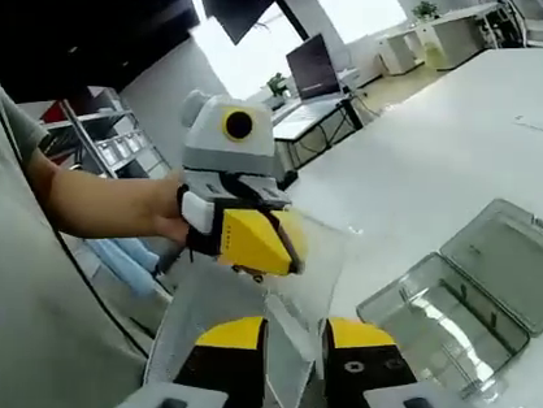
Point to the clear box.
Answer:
[478,296]

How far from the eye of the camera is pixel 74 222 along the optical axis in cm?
29.3

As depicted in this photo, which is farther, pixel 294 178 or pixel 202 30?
pixel 202 30

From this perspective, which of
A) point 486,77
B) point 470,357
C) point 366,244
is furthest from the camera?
point 486,77

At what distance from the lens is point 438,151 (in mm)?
498

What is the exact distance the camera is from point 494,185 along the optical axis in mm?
331

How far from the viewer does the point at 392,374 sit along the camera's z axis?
64 millimetres

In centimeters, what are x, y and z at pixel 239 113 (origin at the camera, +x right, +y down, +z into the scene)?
(-2.6, -7.3, 21.3)

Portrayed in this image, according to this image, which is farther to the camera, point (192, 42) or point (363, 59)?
point (363, 59)

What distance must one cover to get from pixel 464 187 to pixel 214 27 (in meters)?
4.46

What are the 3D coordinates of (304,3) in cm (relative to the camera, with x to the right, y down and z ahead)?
(52.5, -343.9, 375.5)

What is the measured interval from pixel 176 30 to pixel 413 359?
15.749ft

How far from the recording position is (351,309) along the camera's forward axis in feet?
1.12

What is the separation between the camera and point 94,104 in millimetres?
2276

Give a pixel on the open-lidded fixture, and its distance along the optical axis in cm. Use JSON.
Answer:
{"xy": [448, 318], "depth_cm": 23.8}

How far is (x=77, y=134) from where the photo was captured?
1.78m

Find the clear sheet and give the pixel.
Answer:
(296, 309)

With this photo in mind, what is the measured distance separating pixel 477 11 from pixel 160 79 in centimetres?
486.9

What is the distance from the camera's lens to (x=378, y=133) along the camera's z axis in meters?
0.76

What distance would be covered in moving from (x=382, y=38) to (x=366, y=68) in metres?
0.66
